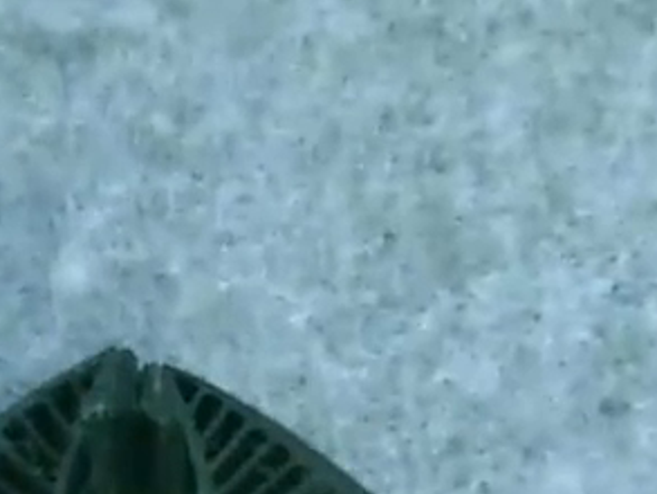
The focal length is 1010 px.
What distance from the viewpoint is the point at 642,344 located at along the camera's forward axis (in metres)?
0.141

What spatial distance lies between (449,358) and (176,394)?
4.0cm

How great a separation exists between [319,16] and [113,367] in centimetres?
5.5

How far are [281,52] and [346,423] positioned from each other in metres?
0.050

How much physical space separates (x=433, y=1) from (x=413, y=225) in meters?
0.031

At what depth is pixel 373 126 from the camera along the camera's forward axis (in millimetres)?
137

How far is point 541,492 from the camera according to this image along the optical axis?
0.138 m

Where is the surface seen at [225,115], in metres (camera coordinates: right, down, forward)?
(-0.014, -0.018, 0.134)

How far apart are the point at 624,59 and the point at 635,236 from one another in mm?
24

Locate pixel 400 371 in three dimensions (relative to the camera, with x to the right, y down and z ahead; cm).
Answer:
(0.9, 1.6, 13.6)

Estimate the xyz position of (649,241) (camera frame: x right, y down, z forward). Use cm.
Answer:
(4.3, -0.1, 14.1)

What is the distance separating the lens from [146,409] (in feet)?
0.369

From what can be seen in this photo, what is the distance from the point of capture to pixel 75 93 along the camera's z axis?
0.430ft

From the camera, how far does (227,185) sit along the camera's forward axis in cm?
13.3

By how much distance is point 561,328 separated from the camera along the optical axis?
139 mm

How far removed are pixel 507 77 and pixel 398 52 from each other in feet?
0.050

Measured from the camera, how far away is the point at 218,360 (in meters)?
0.132

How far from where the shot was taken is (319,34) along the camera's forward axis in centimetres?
13.6
